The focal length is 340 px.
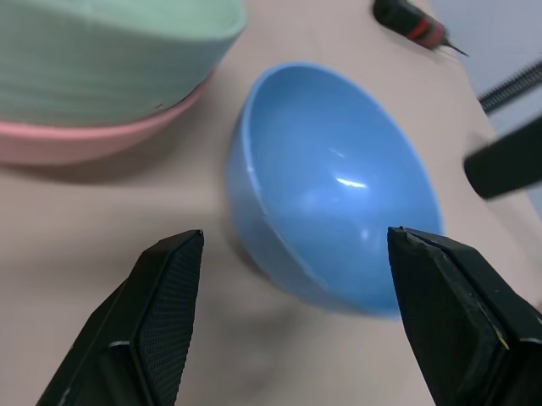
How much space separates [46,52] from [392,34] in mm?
486

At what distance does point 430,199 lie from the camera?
22.0cm

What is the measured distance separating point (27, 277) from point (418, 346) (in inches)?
5.39

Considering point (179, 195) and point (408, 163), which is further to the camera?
point (408, 163)

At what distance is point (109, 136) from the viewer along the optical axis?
0.11 m

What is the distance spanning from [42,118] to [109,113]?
0.02 m

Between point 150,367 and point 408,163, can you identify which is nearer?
point 150,367

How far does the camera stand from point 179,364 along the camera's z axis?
0.07 m

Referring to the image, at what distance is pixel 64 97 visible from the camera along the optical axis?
0.310ft

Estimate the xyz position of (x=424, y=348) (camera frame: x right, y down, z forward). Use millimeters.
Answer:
(36, 33, 75)

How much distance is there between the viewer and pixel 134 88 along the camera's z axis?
0.10 meters

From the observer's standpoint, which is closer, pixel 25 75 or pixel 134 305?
pixel 134 305

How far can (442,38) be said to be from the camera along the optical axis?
1.534ft

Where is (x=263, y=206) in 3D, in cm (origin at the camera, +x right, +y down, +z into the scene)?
(-0.1, 0.2, 12.8)

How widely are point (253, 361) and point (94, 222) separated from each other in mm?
100

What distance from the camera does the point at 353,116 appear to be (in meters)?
0.22

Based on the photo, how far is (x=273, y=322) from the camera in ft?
0.59

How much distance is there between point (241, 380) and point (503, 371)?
0.413 feet

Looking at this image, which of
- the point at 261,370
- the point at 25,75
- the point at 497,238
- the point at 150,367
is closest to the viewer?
the point at 150,367

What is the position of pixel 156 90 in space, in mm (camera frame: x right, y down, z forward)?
(-37, -38, 112)

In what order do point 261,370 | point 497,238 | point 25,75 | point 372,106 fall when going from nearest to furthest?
point 25,75, point 261,370, point 372,106, point 497,238

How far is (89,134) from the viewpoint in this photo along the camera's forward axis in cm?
10.9

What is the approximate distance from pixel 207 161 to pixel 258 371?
4.58 inches
